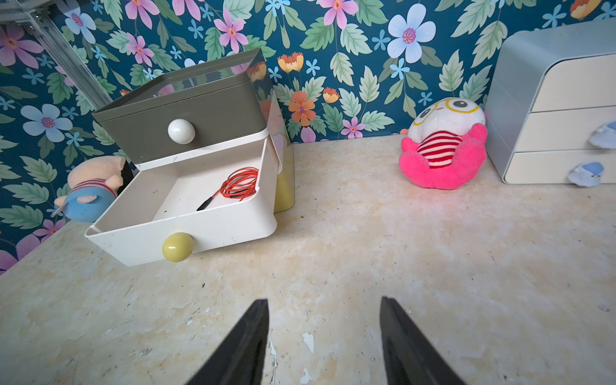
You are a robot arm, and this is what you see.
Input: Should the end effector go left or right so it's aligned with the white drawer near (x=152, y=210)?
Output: left
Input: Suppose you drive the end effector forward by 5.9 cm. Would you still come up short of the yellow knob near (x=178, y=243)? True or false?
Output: True.
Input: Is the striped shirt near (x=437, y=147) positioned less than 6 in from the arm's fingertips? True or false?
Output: False.
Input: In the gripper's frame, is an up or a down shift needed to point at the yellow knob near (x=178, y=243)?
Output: down
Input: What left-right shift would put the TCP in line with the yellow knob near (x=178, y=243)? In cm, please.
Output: 14.7 to the left
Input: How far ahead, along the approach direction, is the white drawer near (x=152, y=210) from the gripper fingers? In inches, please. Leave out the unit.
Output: 7.9
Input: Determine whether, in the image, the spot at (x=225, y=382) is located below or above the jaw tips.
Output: Below.
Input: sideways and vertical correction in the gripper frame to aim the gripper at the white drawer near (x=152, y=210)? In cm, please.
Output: 24.2 to the left / 7.9 down
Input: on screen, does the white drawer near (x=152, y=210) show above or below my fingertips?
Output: Above.
